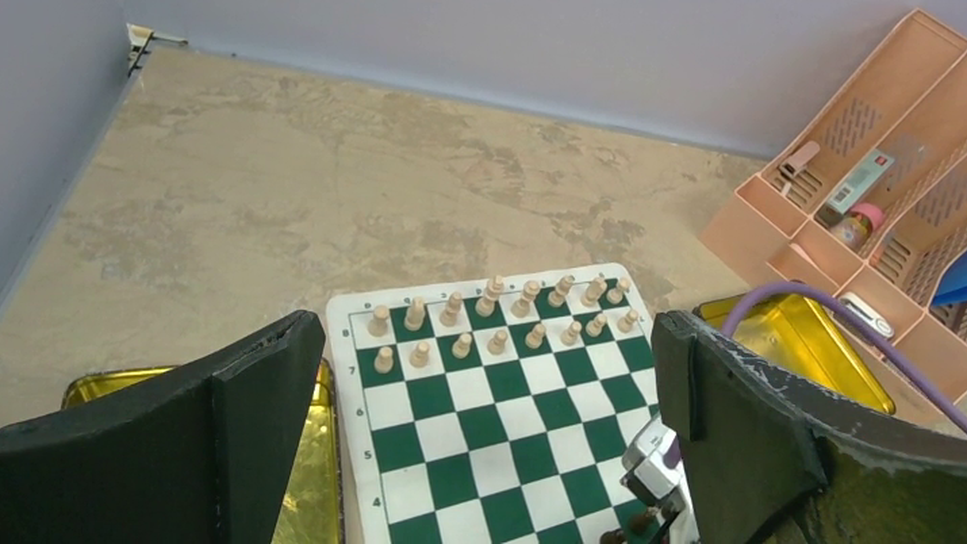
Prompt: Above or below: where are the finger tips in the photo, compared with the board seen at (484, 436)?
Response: above

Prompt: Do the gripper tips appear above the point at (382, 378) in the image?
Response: yes

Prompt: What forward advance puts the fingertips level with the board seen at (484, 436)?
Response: 12.1 cm

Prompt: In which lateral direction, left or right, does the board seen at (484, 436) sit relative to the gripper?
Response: left

